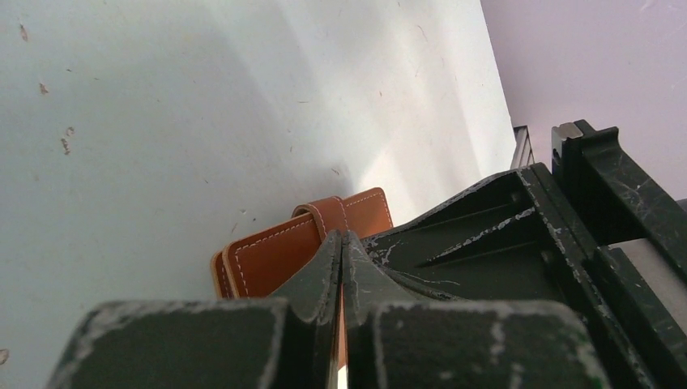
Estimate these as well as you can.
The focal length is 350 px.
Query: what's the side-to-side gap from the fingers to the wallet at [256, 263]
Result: Left 3.1 centimeters
